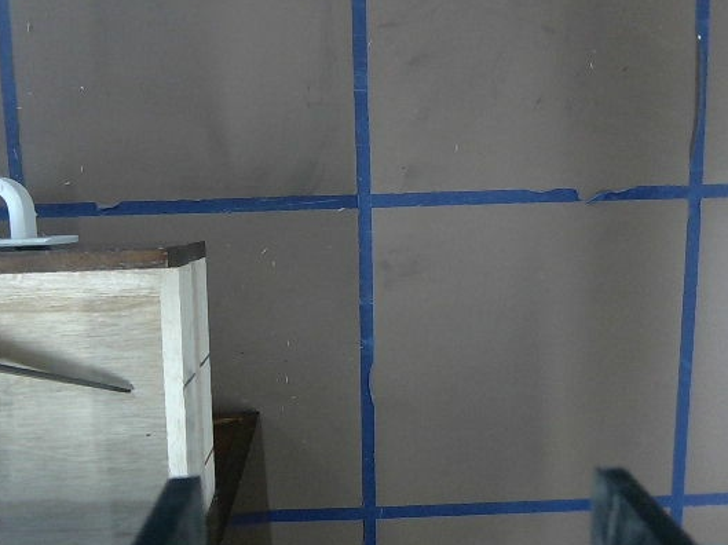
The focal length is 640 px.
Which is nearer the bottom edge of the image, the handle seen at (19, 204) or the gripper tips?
The gripper tips.
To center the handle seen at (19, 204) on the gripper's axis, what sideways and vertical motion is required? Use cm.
16.7 centimeters left, 6.7 centimeters up.
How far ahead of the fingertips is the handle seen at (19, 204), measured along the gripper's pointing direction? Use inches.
5.8 inches.
